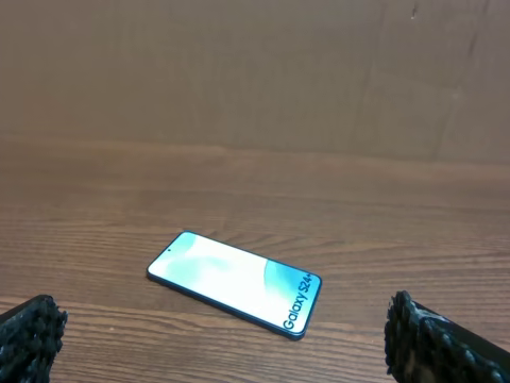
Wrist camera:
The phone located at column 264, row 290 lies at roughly 31.3 cm from the camera.
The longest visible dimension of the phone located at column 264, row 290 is 15.5 cm.
